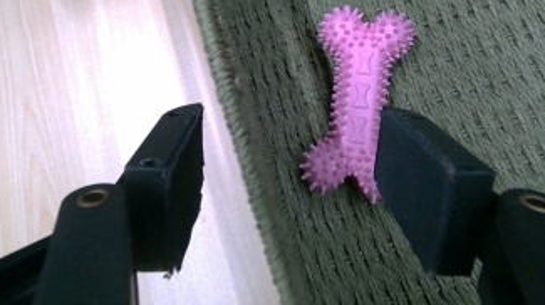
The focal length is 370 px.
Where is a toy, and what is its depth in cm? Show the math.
Location: (363, 99)
Opposite edges: (335, 187), (368, 23)
Apparent size = √((368 − 335)² + (187 − 23)²) = 167 px
Actual size ≈ 10.1 cm
Depth = focal length × actual size ÷ apparent size = 370 × 10.1 ÷ 167 = 22.4 cm
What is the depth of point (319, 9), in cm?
25.9
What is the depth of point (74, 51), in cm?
29.2
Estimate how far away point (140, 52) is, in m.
0.282
